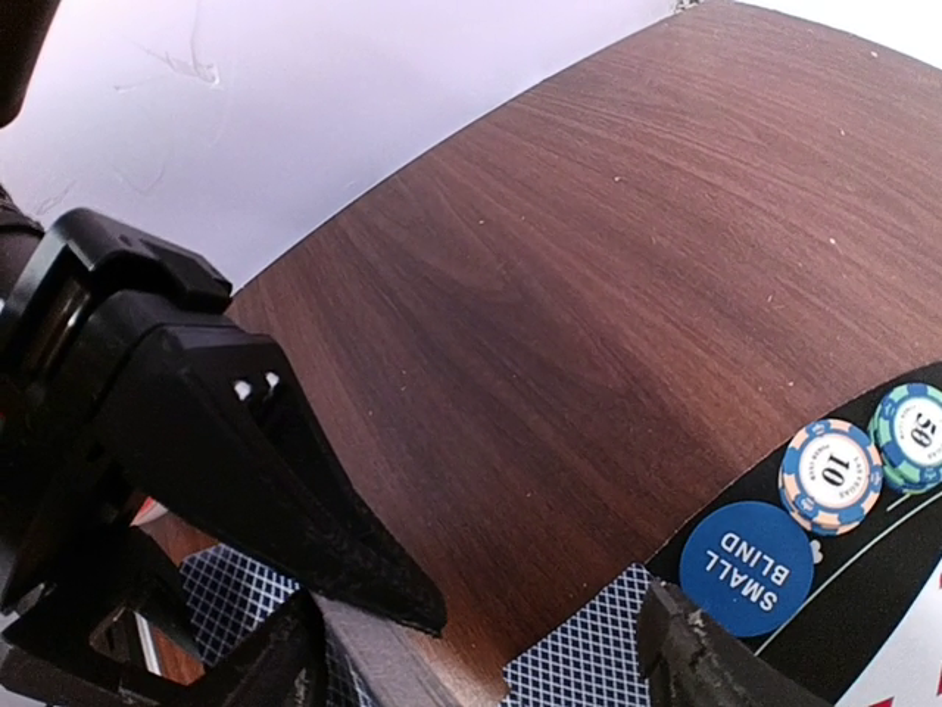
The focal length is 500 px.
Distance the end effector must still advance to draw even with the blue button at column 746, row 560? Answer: I'd say 3.9 cm.
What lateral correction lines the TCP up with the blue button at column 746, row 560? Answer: Around 8.9 cm to the right.
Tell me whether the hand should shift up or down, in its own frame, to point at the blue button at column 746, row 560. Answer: It's down in the gripper's frame.
